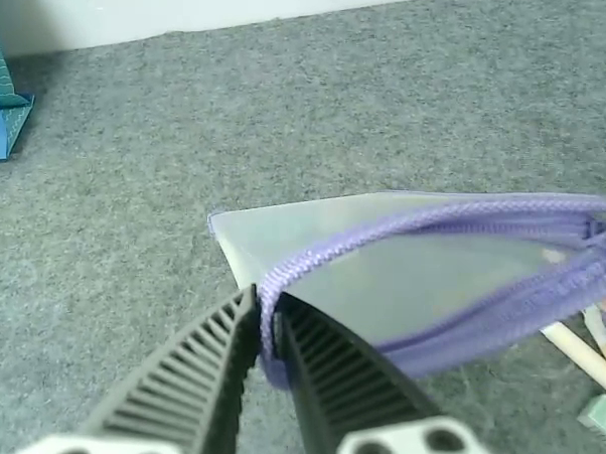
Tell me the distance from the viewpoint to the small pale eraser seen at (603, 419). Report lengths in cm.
24.2 cm
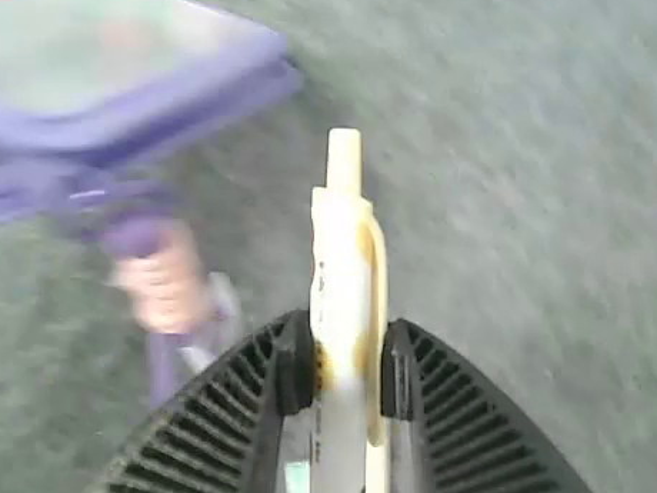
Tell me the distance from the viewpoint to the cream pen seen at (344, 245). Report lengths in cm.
13.3 cm
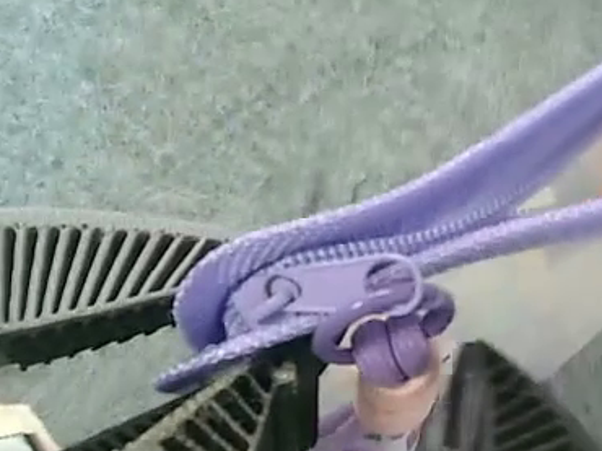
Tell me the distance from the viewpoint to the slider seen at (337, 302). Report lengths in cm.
11.8 cm
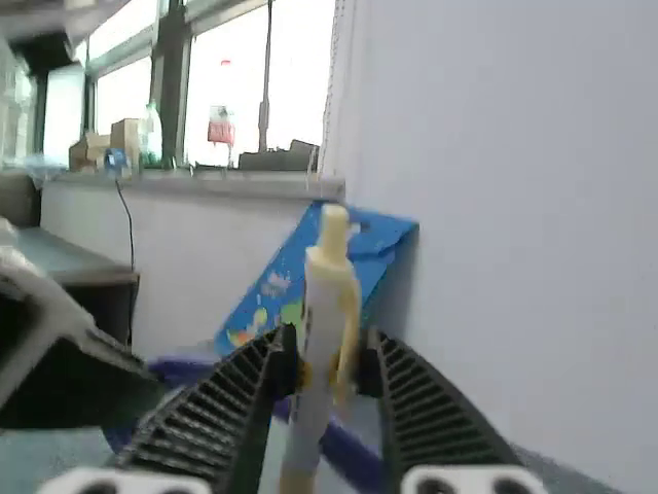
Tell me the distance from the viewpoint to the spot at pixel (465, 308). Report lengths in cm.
50.6 cm
